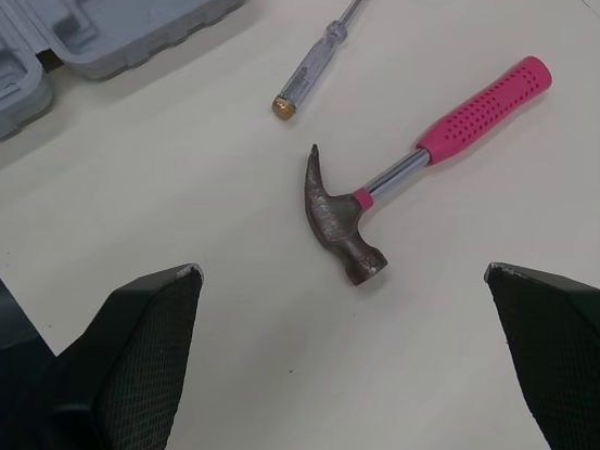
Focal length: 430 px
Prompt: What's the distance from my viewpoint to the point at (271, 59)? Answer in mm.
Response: Somewhere near 247 mm.

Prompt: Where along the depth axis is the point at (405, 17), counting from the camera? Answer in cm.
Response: Close to 27.0 cm.

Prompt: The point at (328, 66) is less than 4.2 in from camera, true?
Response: nope

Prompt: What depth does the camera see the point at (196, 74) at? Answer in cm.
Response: Somewhere near 23.8 cm.

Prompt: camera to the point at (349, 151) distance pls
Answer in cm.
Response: 23.6 cm or so.

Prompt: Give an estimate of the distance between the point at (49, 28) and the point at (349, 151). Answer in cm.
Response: Roughly 16.6 cm.

